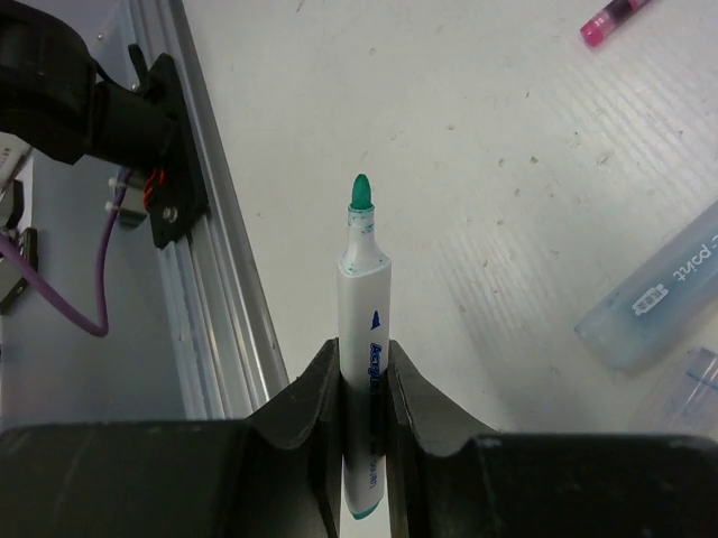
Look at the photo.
> Give me the depth of the spot at pixel (475,196). Use m.
About 0.216 m
> Out of the spot at pixel (266,150) and the spot at pixel (597,268), which one is the farther away?
The spot at pixel (266,150)
> How far off is the spot at pixel (146,193) from whoever took this picture, in m?
About 0.400 m
> What's the depth of the spot at pixel (543,413) in this frame, in m?
About 0.183 m
> Checking: how far is the spot at pixel (554,389) from my camera right now, in m?
About 0.181 m
